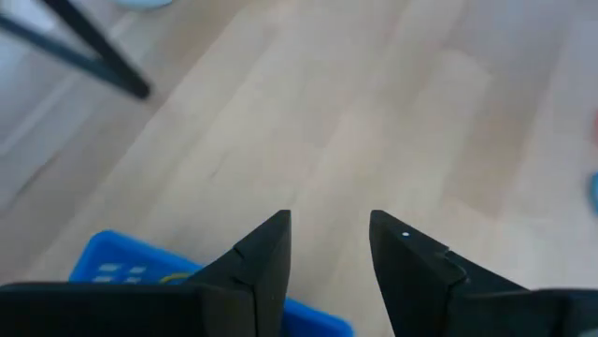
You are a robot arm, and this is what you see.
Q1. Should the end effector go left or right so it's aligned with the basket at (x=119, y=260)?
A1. left

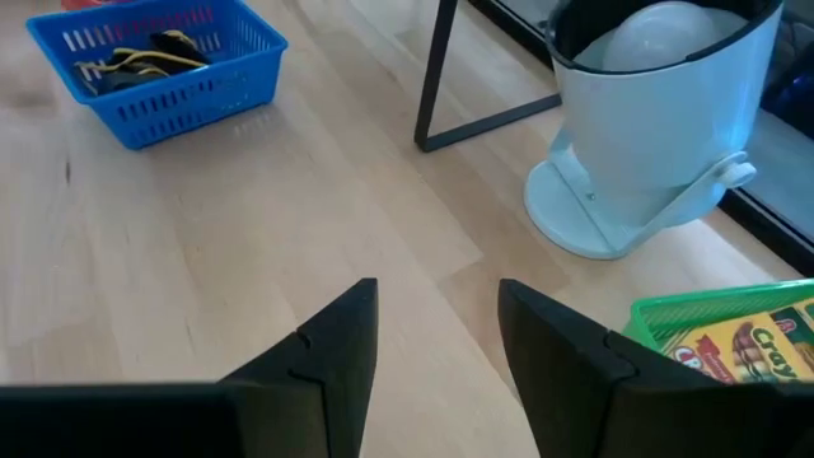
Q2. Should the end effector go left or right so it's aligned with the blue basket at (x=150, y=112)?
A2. left

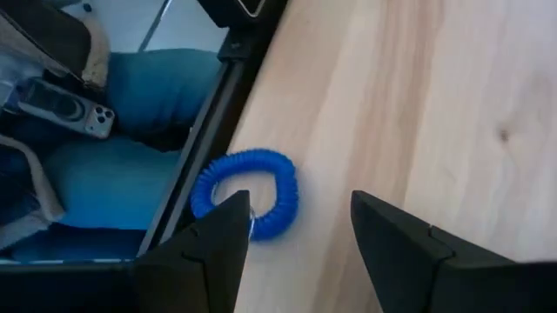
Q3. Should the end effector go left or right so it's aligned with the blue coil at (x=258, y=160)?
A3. left

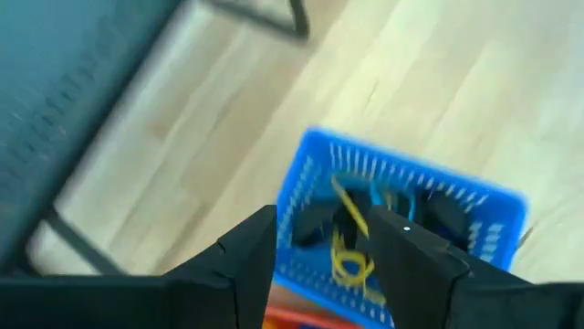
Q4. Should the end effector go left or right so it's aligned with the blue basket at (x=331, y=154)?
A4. right

